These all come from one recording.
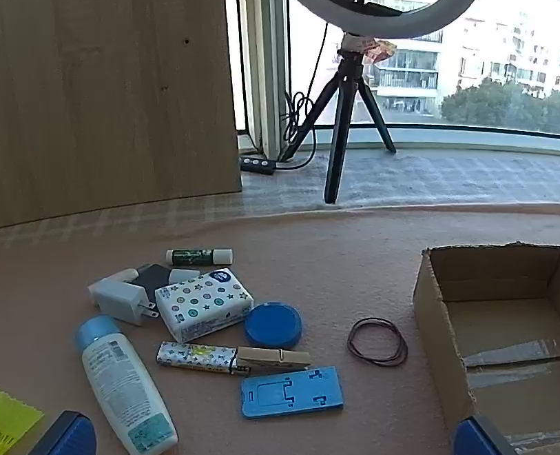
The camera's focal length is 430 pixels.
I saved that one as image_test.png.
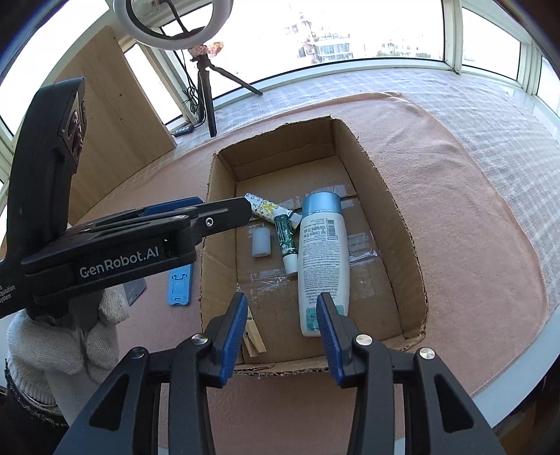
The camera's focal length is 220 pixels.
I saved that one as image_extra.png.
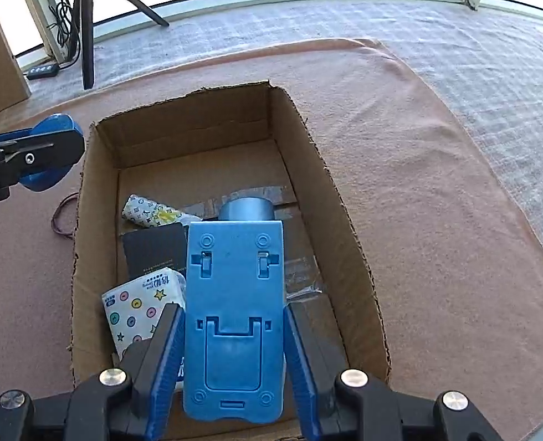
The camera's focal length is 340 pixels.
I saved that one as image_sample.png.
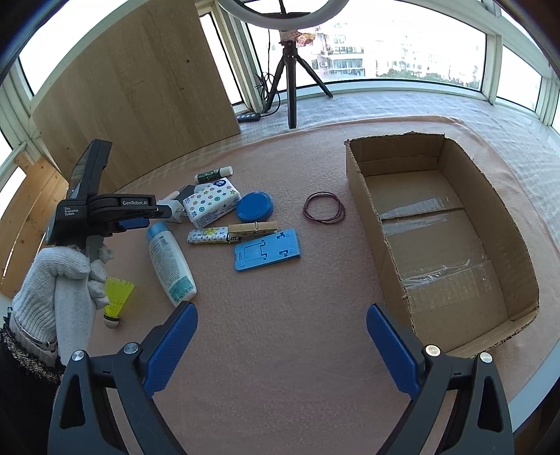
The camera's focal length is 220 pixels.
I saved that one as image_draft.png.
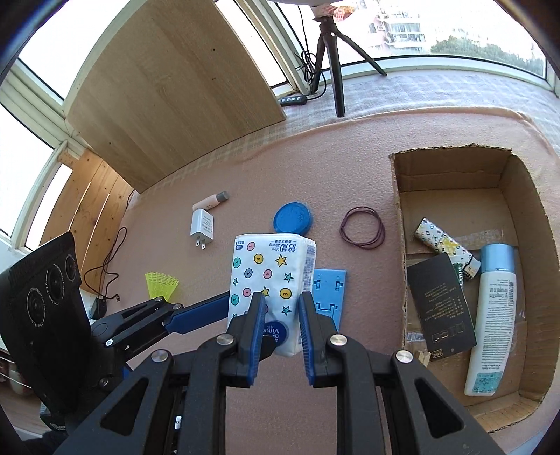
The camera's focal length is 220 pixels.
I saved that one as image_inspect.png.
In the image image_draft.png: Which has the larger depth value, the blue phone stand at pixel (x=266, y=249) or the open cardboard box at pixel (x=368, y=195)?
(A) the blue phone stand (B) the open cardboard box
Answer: (A) the blue phone stand
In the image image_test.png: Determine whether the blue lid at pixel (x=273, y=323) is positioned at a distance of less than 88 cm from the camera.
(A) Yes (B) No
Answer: (A) Yes
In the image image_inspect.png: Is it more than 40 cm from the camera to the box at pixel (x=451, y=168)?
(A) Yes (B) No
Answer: (B) No
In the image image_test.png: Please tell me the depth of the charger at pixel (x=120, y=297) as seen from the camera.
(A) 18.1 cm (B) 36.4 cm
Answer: (B) 36.4 cm
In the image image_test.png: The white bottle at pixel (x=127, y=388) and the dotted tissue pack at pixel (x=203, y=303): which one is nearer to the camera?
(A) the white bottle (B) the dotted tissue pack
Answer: (A) the white bottle
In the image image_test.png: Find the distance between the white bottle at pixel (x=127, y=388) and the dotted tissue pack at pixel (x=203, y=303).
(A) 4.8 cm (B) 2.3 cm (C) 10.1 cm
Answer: (C) 10.1 cm
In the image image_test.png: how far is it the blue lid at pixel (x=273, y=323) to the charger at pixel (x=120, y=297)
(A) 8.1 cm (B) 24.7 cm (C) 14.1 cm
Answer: (C) 14.1 cm
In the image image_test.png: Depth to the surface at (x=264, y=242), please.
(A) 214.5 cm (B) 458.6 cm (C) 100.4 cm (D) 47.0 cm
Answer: (D) 47.0 cm
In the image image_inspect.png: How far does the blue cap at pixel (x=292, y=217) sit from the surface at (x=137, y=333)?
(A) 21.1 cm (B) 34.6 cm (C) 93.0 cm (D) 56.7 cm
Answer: (A) 21.1 cm
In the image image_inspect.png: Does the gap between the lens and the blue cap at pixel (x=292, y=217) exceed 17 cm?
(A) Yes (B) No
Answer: (A) Yes
